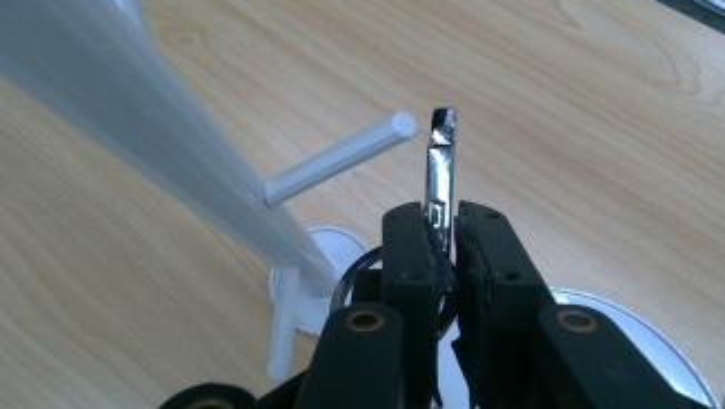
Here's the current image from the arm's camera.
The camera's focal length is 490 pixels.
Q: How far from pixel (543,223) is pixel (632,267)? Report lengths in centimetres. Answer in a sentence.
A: The distance of pixel (632,267) from pixel (543,223) is about 5.3 centimetres.
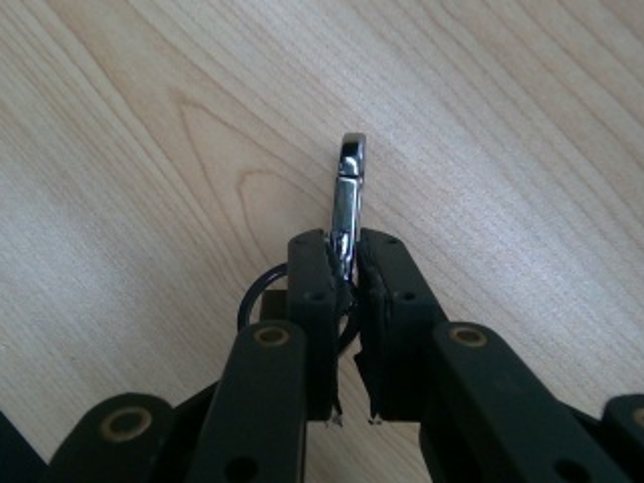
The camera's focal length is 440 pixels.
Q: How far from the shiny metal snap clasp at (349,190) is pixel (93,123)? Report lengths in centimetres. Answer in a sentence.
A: The distance of pixel (93,123) from the shiny metal snap clasp at (349,190) is about 8.3 centimetres.
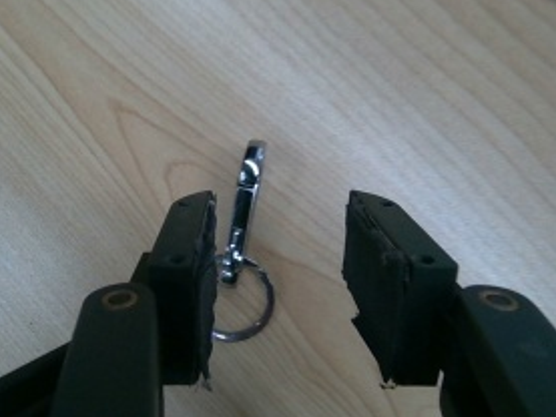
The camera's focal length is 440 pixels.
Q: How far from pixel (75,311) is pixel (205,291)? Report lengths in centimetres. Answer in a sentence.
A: The distance of pixel (205,291) from pixel (75,311) is about 8.9 centimetres.
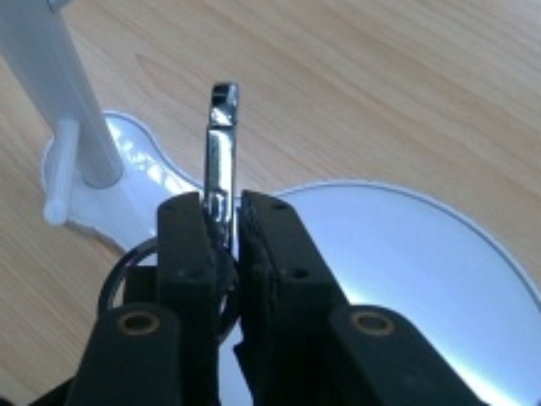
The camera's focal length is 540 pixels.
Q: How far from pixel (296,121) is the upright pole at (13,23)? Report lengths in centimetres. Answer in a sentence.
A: The distance of the upright pole at (13,23) from pixel (296,121) is about 16.8 centimetres.
